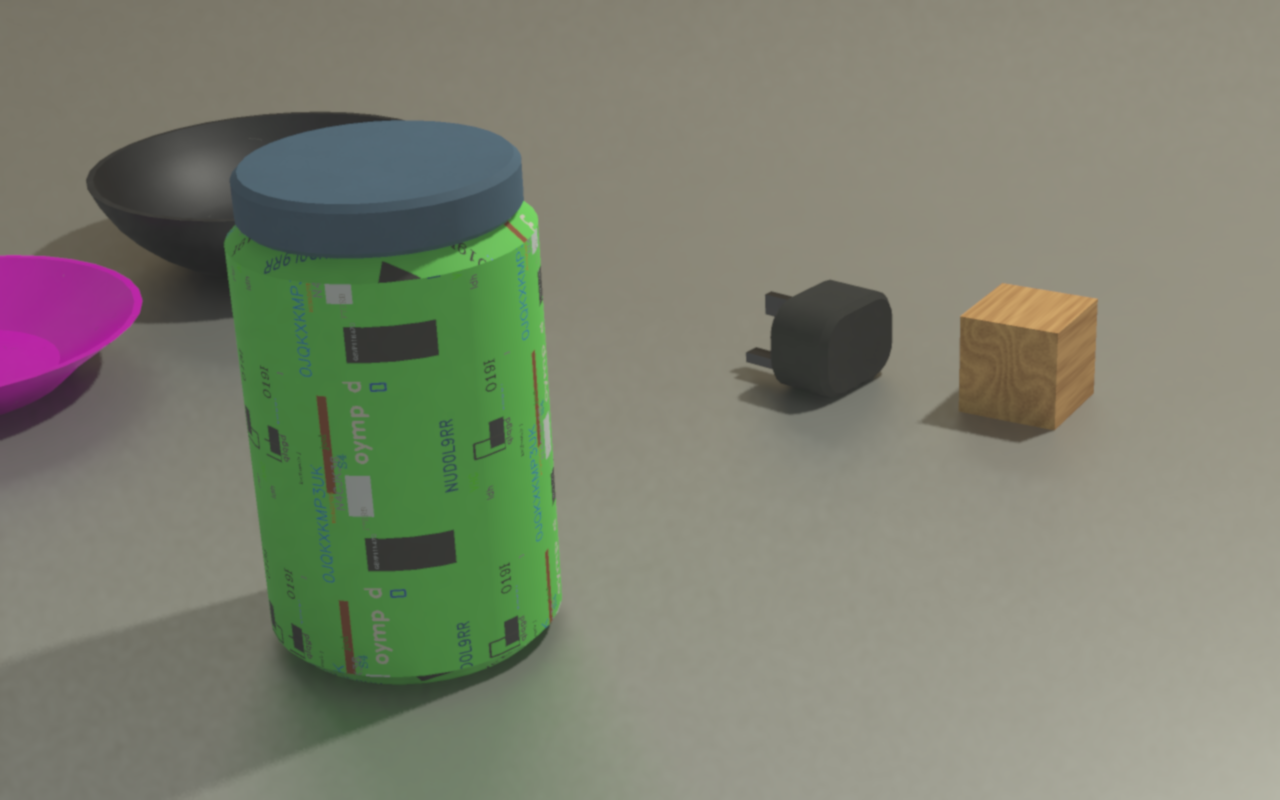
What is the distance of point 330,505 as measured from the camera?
60.3cm

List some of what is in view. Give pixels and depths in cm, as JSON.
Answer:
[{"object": "cube", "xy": [1027, 355], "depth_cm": 76.2}]

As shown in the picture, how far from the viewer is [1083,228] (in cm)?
95.6

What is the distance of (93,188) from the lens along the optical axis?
93.2 centimetres

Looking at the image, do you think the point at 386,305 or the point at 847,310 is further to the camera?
the point at 847,310

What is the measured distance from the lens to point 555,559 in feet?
2.119

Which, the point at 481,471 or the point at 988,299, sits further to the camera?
the point at 988,299

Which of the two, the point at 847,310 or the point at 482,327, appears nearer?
the point at 482,327

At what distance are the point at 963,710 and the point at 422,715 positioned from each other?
0.148 meters

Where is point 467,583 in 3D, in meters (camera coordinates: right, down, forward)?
(-0.048, 0.051, 0.614)

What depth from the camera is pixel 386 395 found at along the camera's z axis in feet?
1.925

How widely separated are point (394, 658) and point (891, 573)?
6.20 inches

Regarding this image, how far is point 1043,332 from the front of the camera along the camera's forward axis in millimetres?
756

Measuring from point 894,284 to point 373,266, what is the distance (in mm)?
371

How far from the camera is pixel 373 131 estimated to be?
2.070 ft

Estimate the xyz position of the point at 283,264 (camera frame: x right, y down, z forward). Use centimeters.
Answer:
(-9.3, -3.6, 58.2)

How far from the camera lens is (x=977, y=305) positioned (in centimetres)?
77.9

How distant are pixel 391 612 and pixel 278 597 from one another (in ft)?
0.132
